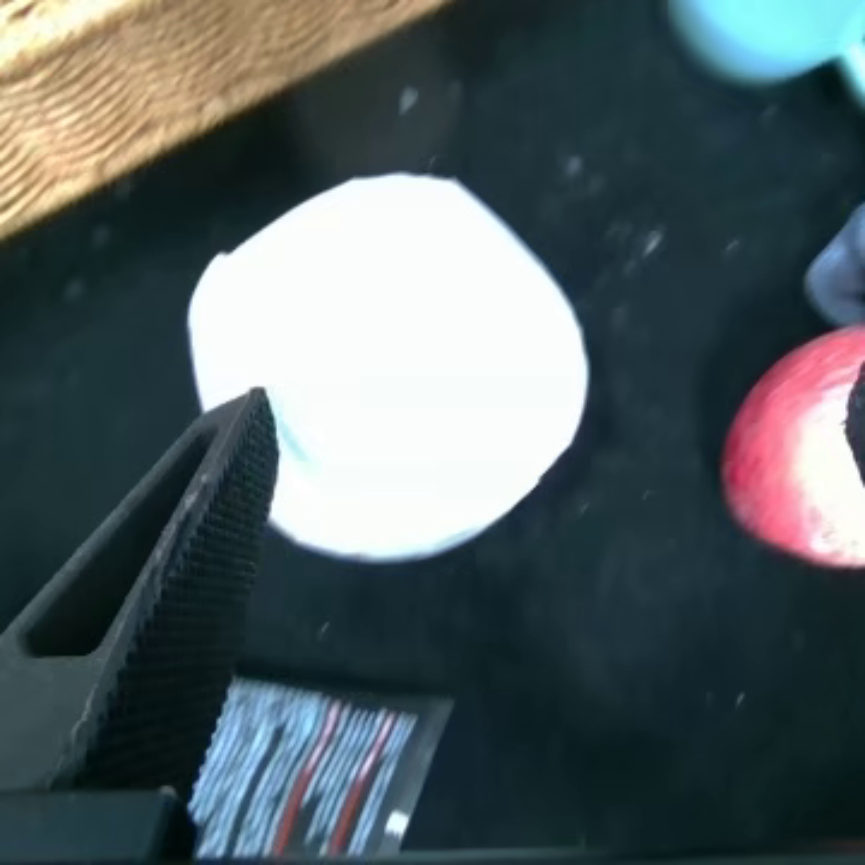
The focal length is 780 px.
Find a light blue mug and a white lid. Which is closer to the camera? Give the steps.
Light blue mug: pixel (762, 39), depth ~ 23.8 cm
White lid: pixel (383, 311), depth ~ 20.1 cm
Comparison: 20.1 < 23.8
Closer: white lid
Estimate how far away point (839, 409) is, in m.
0.19
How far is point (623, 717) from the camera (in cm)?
23.0
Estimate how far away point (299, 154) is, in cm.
23.8
